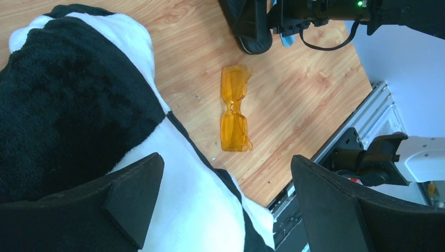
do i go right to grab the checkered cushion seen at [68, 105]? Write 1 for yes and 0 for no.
0

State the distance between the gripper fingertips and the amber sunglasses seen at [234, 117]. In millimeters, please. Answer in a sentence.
The distance from the fingertips to the amber sunglasses seen at [234, 117] is 229mm.

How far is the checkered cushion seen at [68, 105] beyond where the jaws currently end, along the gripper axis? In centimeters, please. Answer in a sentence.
Along where the gripper points, the separation between its tips and the checkered cushion seen at [68, 105] is 2.4cm.

